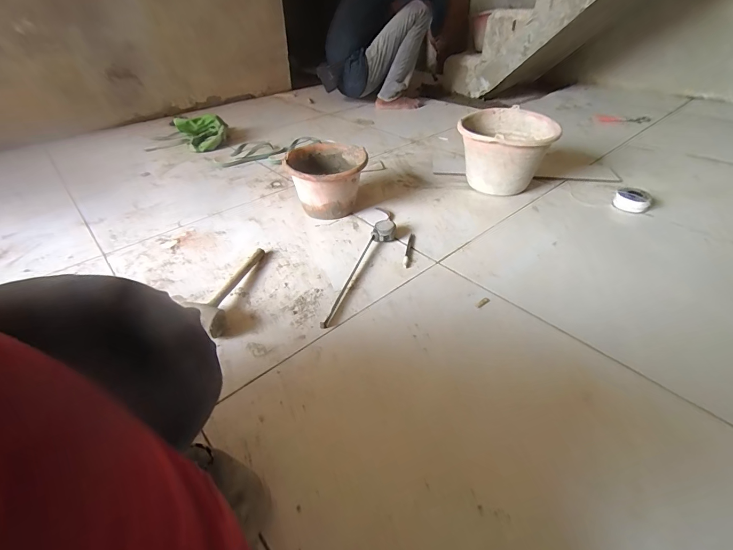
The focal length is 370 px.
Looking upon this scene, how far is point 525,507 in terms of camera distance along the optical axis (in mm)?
502

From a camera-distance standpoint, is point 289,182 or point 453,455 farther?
point 289,182

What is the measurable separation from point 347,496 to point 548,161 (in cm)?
139.9

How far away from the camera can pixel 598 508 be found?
507mm

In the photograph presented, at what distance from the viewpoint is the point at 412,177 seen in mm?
1356

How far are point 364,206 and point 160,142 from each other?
1.303 meters

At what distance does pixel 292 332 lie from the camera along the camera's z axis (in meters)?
0.746

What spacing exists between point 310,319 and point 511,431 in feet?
1.357

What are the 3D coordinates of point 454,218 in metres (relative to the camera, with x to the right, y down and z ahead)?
(0.259, -0.168, 1.101)

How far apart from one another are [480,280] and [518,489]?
0.468 m

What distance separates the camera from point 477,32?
235.5 centimetres

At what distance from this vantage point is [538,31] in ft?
6.340

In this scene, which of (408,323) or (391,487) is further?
(408,323)

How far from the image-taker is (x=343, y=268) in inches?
35.52

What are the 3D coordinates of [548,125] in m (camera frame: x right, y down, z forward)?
(0.579, -0.477, 1.185)

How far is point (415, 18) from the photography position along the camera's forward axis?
1.894m

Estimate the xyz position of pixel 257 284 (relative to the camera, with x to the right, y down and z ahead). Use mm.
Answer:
(-261, 21, 870)

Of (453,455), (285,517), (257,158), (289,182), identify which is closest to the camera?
(285,517)

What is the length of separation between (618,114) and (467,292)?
6.252 feet

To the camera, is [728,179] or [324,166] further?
[728,179]

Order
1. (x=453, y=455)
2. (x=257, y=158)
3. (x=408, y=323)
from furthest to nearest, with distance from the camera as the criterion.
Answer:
(x=257, y=158)
(x=408, y=323)
(x=453, y=455)

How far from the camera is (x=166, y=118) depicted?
2180mm

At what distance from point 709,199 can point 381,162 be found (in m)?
1.100
